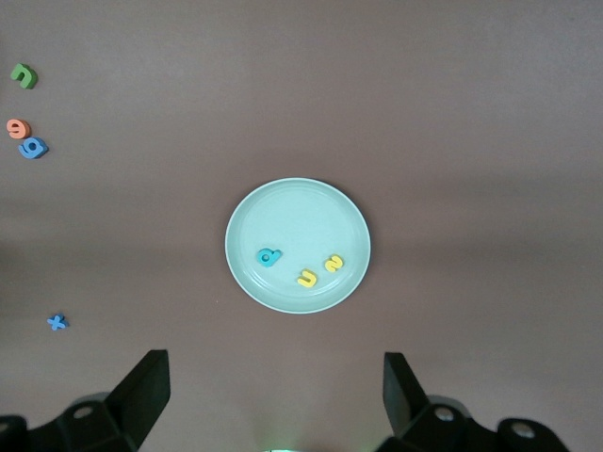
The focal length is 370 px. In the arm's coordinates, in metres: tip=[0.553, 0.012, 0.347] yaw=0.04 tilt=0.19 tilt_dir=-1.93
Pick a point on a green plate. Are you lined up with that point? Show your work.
Green plate: pixel (311, 202)
Where the gripper would land: (312, 198)
Offset right in the image ≈ -0.001 m
Offset up in the image ≈ -0.007 m
Image right, in the arm's axes = (cos(yaw), sin(yaw)) = (cos(0.04), sin(0.04)) = (0.999, 0.040)
Image up, in the arm's axes = (-sin(yaw), cos(yaw)) = (-0.040, 0.999)
Move = offset right * image right + offset up * image up = -0.001 * (0.999, 0.040) + (-0.007) * (-0.040, 0.999) = (-0.001, -0.007) m
Target = tip + move = (0.553, 0.012) + (-0.001, -0.007) = (0.552, 0.005) m
Length of the move = sqrt((-0.001)^2 + (-0.007)^2) = 0.007 m
Lined up (within 0.02 m)? 0.007 < 0.02, so yes
